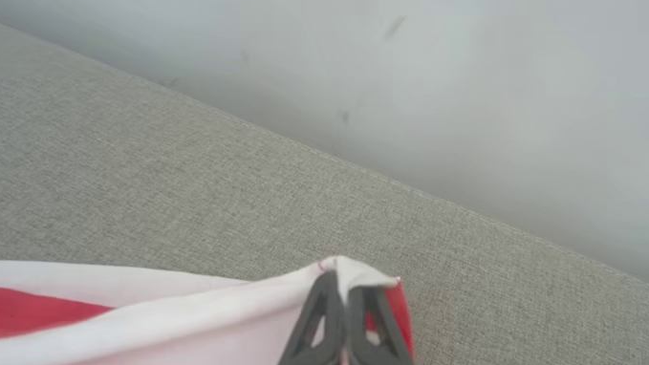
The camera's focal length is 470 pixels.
Prompt: From the point at (527, 305), how far is the point at (633, 332) (inches)? Number only.
Response: 1.9

Prompt: From the point at (592, 331), how far is the point at (184, 10) (inches)? Number only.
Response: 14.1

Prompt: From the point at (76, 316), how far is the point at (448, 182) (inches)? Number only.
Response: 11.2

